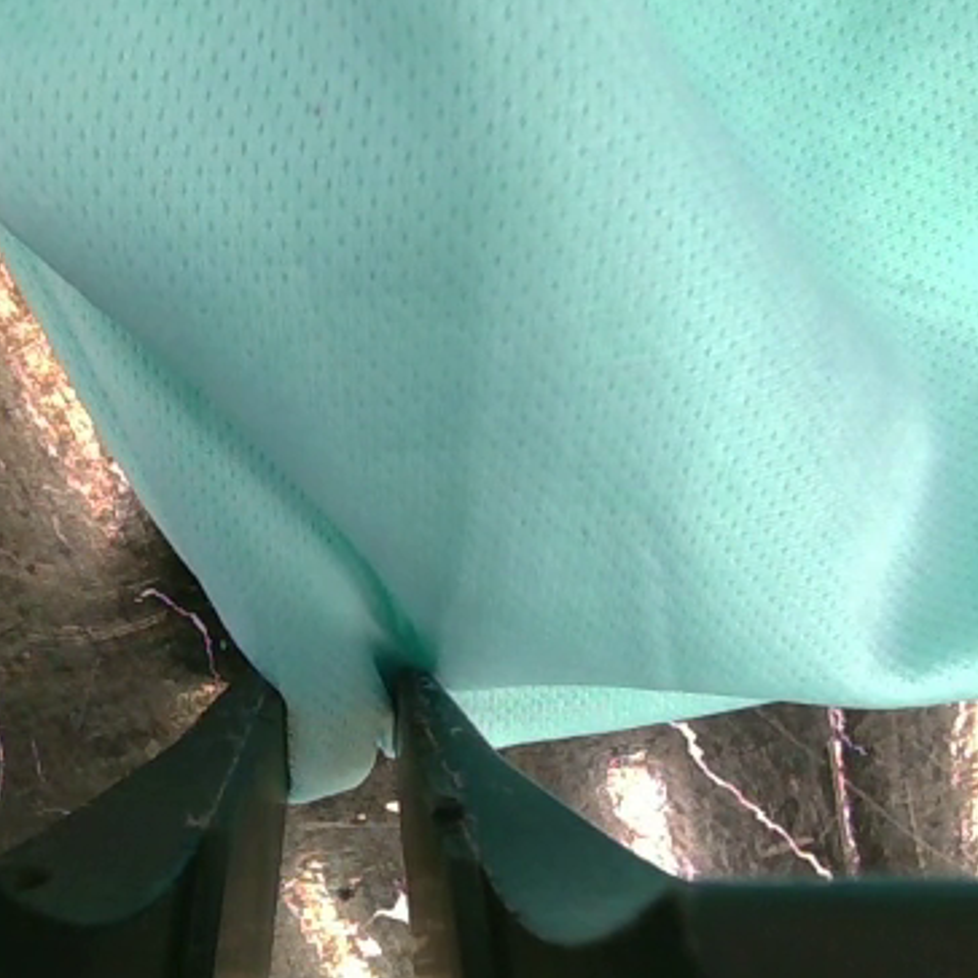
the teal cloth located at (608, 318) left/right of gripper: right
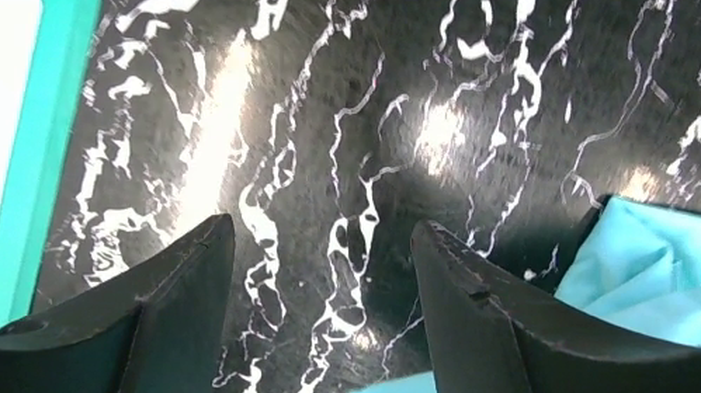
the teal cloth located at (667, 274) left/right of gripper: right
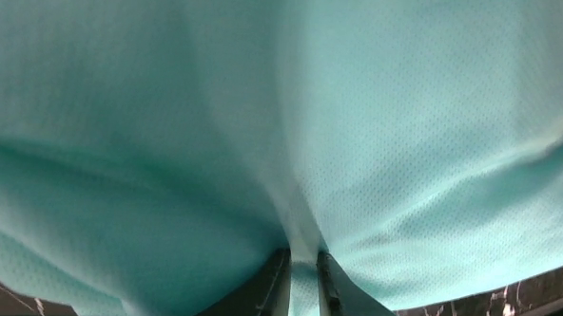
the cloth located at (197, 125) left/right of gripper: left
